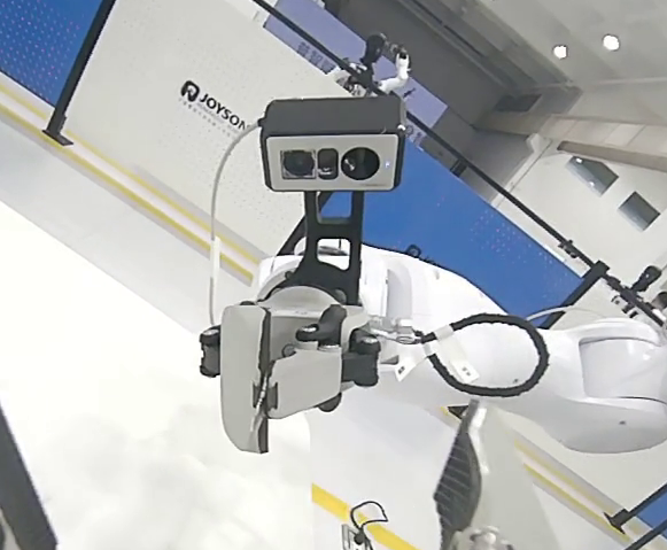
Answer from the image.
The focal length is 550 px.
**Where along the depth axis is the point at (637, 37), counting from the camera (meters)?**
Close to 6.068 m.

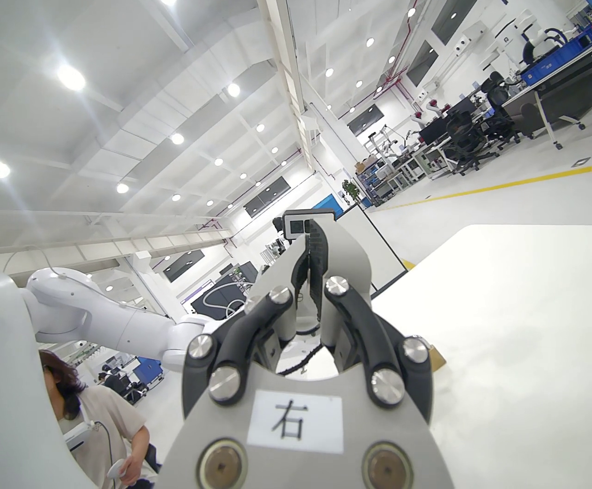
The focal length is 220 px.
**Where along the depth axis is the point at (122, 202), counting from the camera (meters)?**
Close to 4.175 m.

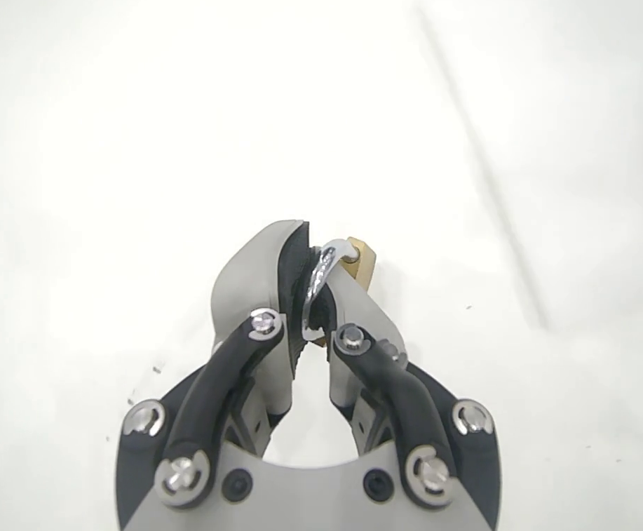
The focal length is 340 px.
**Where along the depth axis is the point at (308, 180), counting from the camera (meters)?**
Close to 0.183 m.

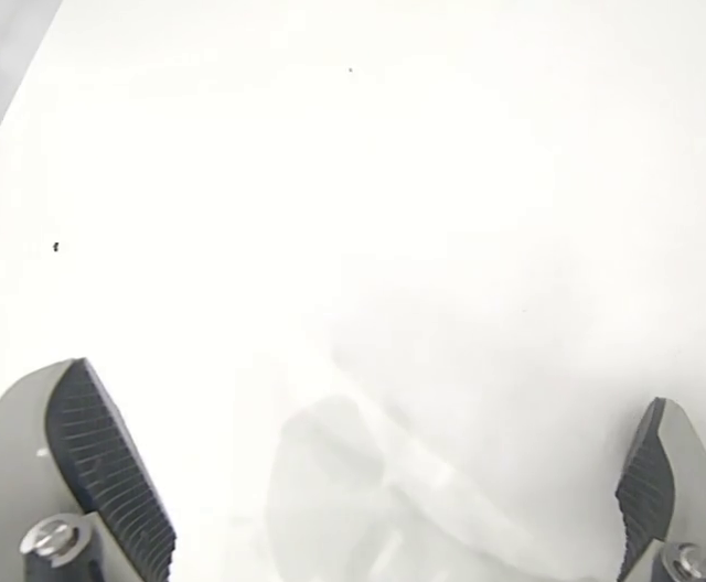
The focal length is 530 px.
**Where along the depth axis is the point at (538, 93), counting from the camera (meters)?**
Close to 0.151 m.

